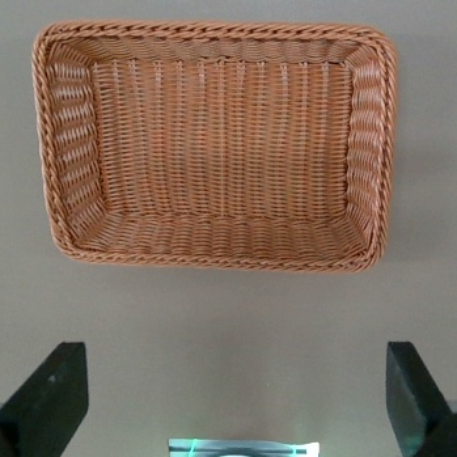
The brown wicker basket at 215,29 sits 359 millimeters from the gripper's fingertips.
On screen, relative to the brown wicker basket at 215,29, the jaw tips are lower.
